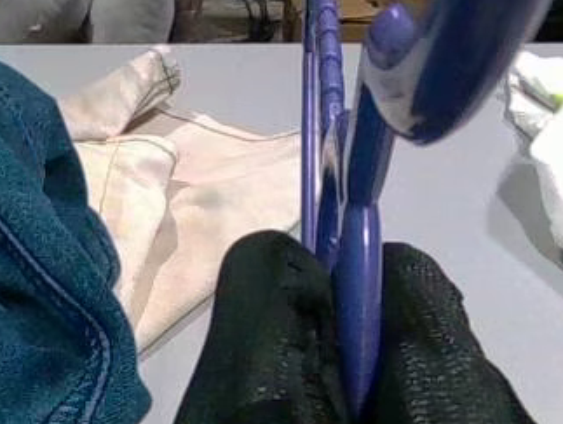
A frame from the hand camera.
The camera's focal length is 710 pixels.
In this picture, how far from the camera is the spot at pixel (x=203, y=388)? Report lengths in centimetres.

It's about 6.6 centimetres away.

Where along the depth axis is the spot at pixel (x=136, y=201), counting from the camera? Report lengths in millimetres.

Roughly 344 millimetres.

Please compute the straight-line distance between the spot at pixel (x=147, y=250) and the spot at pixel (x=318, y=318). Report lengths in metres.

Around 0.259 metres, point to point.

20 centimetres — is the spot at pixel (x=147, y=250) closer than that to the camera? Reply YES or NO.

NO

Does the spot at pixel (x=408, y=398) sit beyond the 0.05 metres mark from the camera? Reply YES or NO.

YES

